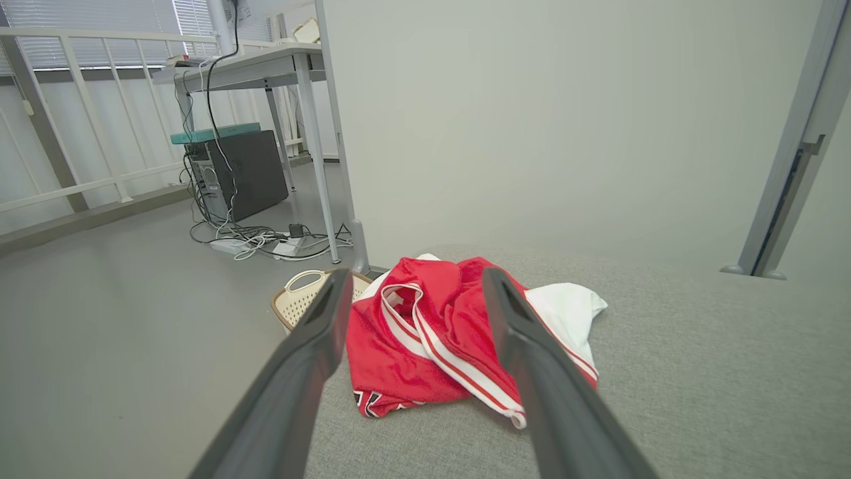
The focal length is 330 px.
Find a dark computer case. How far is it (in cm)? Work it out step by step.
Position in the image: (249, 148)
Edge pixels: (198, 186), (281, 165)
Size in pixels = √((281 - 198)² + (186 - 165)²) = 86 px
True size ≈ 48.2 cm
Depth = focal length · true size / size in pixels = 330 · 48.2 / 86 = 185.0 cm
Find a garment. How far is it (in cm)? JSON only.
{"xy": [423, 361], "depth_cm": 25.8}
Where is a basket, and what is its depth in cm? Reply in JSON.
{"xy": [290, 301], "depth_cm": 84.6}
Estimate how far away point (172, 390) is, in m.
0.762
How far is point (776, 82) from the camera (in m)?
0.509
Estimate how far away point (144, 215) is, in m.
2.040
